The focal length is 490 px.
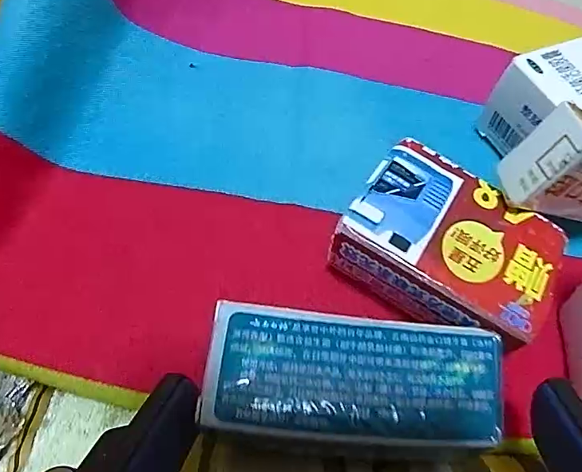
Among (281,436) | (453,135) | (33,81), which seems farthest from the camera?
(453,135)

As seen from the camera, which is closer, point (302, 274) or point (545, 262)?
point (545, 262)

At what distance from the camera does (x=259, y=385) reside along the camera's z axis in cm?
10.4

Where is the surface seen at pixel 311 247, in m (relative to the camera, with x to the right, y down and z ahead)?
(0.006, 0.004, 0.151)

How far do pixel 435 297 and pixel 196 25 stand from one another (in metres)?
0.14

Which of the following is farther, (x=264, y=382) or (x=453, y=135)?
(x=453, y=135)

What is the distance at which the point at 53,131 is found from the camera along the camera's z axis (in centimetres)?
15.5

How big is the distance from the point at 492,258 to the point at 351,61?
11.0 centimetres

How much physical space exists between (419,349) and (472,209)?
43 millimetres

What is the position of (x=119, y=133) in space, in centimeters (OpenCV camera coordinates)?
(-6.1, -3.6, 16.4)

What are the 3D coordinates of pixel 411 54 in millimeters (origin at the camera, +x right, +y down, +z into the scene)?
(50, -78, 196)

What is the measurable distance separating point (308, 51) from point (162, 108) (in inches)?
2.54

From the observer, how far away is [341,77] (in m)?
0.19

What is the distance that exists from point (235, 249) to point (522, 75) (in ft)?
0.35

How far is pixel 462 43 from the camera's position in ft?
0.67

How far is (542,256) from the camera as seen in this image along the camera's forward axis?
0.12 meters

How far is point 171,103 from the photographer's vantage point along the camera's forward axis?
0.566ft

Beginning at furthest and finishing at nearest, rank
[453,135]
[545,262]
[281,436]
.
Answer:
1. [453,135]
2. [545,262]
3. [281,436]

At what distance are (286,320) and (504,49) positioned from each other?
0.17 meters

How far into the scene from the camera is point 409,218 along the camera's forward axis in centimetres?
12.3

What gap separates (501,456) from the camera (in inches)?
4.74

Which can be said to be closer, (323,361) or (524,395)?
(323,361)

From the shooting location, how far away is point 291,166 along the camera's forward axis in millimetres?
165
